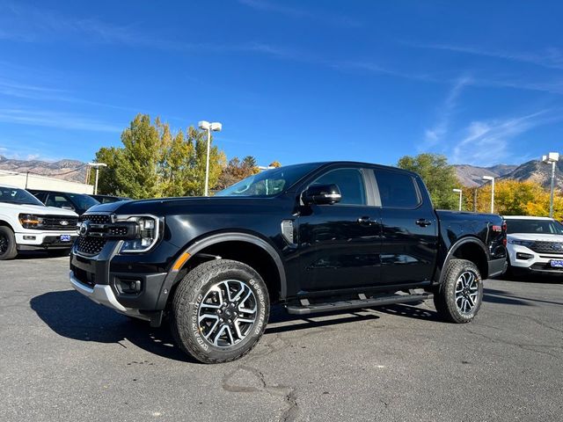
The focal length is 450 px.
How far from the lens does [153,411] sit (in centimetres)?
282

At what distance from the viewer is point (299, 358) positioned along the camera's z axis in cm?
396

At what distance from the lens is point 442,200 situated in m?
61.4

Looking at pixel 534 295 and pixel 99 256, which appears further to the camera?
pixel 534 295

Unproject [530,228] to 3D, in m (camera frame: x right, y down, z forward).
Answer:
(6.37, 0.44, 11.54)

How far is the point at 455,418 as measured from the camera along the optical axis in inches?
112

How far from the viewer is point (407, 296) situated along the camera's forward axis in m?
4.92

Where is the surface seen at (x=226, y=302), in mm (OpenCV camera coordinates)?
(-460, 769, 3764)

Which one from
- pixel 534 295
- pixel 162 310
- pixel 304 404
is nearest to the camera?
pixel 304 404

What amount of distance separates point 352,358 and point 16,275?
6.53 metres

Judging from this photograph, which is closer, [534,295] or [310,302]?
[310,302]

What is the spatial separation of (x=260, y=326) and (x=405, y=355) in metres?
1.37

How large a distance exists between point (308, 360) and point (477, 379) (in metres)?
1.36

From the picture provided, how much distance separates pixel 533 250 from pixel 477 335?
20.4ft

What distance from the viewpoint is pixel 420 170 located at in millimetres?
64812

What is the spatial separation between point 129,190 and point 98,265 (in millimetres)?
36796

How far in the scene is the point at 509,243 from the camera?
10.5 metres

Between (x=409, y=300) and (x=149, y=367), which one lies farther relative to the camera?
(x=409, y=300)

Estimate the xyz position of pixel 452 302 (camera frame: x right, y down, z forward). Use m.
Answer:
(2.04, 1.10, 5.37)

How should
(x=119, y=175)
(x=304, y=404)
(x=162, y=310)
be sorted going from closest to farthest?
(x=304, y=404) < (x=162, y=310) < (x=119, y=175)

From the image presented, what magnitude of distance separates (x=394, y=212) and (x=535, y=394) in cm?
224

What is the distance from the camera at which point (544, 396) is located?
3.26 meters

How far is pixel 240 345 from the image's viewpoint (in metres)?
3.77
